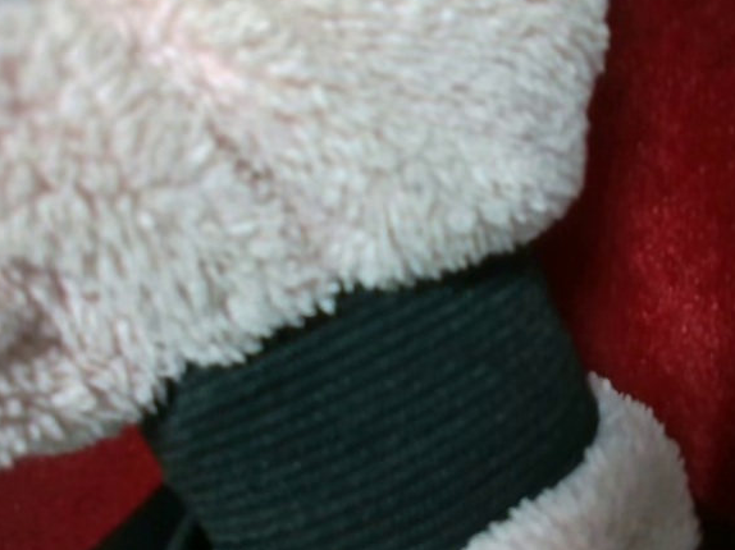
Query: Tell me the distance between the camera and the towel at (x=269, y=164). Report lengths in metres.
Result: 0.072
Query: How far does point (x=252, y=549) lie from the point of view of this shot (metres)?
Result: 0.079
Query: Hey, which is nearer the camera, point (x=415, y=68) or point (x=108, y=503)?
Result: point (x=415, y=68)
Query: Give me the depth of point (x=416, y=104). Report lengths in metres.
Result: 0.074
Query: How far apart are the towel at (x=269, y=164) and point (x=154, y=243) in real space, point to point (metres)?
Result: 0.013
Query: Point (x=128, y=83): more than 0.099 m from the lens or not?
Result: nope
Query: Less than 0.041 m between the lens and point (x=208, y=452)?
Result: nope
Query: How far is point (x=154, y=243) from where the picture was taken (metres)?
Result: 0.071
